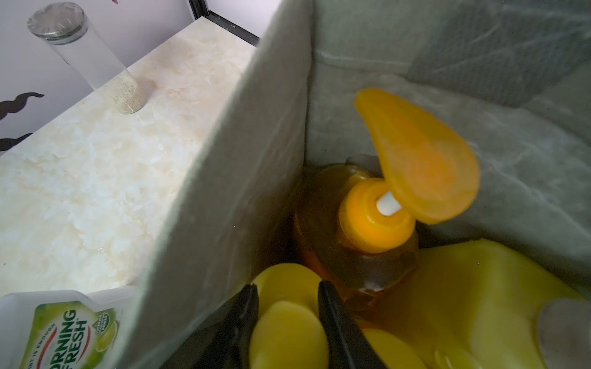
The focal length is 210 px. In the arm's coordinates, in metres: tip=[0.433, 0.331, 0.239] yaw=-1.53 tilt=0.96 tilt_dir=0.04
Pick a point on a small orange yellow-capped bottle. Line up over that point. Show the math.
Small orange yellow-capped bottle: pixel (358, 213)
Where the gripper would land: (287, 296)
Offset right in the image ~ 0.033 m
Offset up in the image ~ 0.034 m
Image right, in the arm's axes = (cos(yaw), sin(yaw)) = (cos(-1.53), sin(-1.53)) = (0.041, -0.999)
Image up, in the arm's axes = (-sin(yaw), cos(yaw)) = (0.999, 0.041)
Move = offset right * image right + offset up * image up = 0.033 * (0.041, -0.999) + 0.034 * (0.999, 0.041) = (0.035, -0.032) m
New position = tip + move = (0.433, 0.331) + (0.035, -0.032) = (0.468, 0.299) m
Length of the move = sqrt(0.035**2 + (-0.032)**2) = 0.047 m
Lined up to begin with (within 0.02 m)? 0.047 >= 0.02, so no
